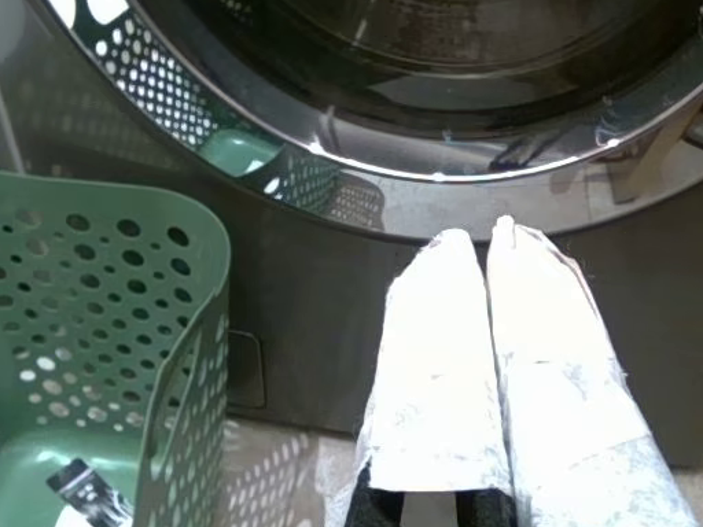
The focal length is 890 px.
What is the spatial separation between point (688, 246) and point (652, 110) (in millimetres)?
146

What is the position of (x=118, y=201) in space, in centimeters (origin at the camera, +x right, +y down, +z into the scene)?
(-17.3, -4.7, 68.8)

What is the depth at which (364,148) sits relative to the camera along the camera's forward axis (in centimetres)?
61.3

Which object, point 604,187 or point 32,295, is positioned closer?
point 604,187

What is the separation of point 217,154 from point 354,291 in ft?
0.56

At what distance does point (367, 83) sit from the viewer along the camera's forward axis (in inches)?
23.42

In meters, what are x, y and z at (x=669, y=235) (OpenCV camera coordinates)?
(0.237, -0.021, 0.649)

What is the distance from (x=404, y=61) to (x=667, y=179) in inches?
7.50

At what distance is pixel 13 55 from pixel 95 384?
0.31 meters

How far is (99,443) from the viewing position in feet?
2.83

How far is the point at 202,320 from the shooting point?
0.59 m

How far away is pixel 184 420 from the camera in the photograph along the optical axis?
60.4cm

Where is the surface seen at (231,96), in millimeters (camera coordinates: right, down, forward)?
(-78, -111, 602)

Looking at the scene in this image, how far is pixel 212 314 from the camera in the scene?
0.62 m

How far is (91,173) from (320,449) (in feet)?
1.13

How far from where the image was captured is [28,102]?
0.68 m

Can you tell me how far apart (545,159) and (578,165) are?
0.02 meters

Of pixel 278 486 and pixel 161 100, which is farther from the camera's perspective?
pixel 278 486

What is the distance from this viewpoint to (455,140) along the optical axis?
1.997 ft

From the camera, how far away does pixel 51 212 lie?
703 mm
